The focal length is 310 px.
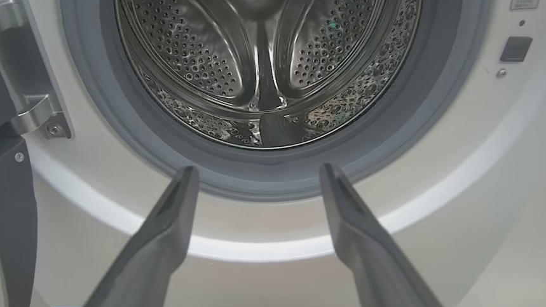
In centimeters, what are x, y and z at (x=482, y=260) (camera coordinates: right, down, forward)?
(26.2, 13.4, 40.1)

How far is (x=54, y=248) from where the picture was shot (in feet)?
1.000

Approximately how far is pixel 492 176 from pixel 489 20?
5.96 inches

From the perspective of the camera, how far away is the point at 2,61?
0.660 feet

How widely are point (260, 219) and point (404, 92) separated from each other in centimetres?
19.1

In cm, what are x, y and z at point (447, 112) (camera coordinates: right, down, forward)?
(15.7, -3.6, 28.3)

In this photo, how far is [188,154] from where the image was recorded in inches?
11.23

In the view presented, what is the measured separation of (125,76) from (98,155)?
0.078 metres

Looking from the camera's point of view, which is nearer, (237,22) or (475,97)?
(475,97)

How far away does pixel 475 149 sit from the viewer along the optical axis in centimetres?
30.8

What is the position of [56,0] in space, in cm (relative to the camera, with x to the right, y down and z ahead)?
(-14.8, -10.5, 19.6)

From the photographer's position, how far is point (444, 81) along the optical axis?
260mm

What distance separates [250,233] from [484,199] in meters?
0.246

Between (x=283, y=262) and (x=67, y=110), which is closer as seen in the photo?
(x=67, y=110)

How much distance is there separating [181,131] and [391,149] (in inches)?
7.82

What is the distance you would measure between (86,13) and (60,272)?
0.935ft

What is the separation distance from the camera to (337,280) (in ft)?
1.262

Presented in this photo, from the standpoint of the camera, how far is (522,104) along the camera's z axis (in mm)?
278

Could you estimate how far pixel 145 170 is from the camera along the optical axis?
284mm

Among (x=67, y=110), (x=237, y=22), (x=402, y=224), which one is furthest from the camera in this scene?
(x=237, y=22)

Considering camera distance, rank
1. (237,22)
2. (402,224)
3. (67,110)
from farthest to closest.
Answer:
(237,22)
(402,224)
(67,110)

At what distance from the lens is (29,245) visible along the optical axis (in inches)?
8.43

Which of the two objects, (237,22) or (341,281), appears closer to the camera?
(341,281)
